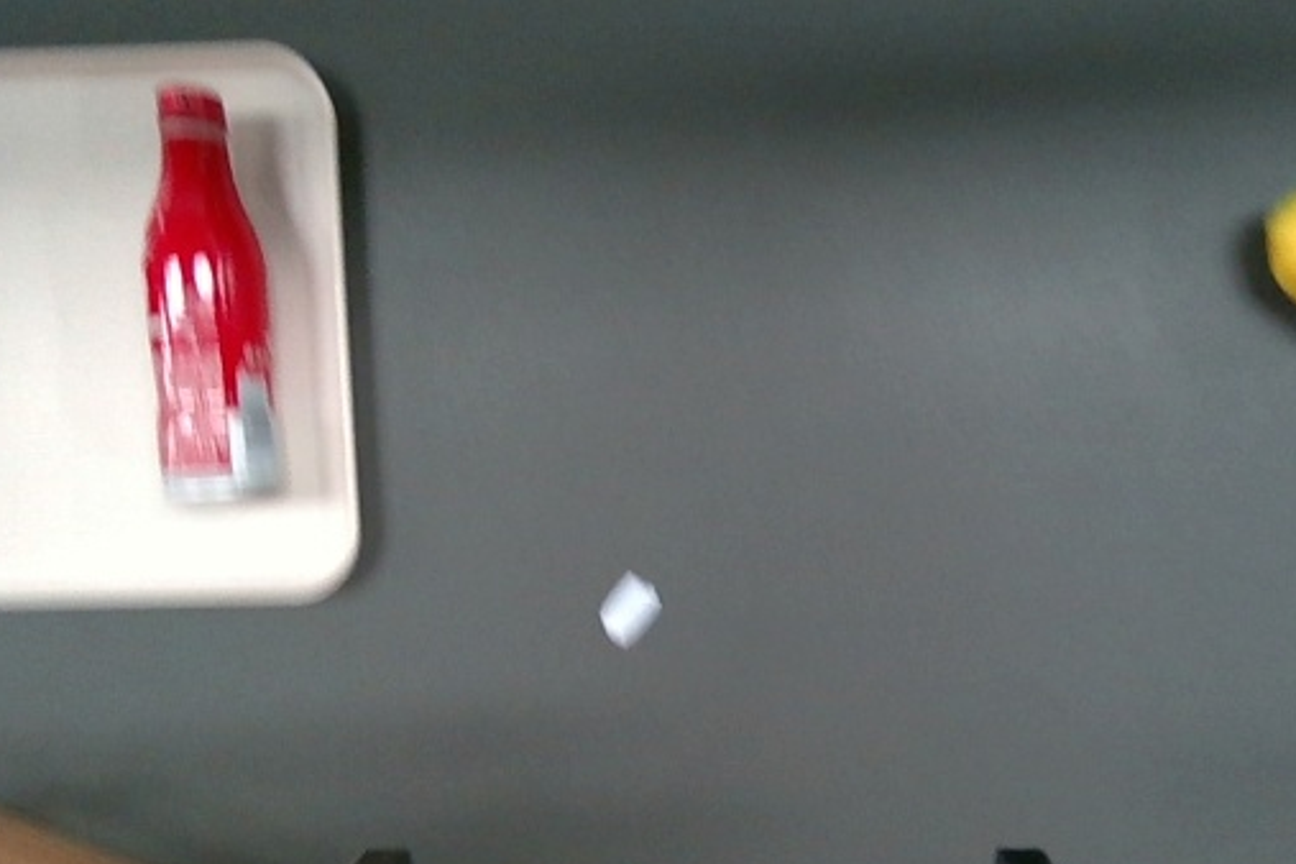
* **true length of the bottle:** 19.7cm
* **the tray at 47,515 → the bottle at 200,262 length:** 16.4cm
* **sensor-to-bottle distance:** 46.1cm
